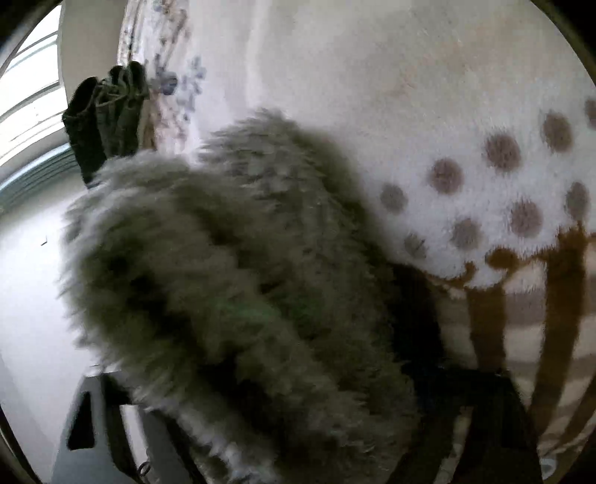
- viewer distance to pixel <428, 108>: 6.1 cm
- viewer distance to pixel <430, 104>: 6.0 cm
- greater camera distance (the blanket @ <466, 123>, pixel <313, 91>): pixel <313, 91>
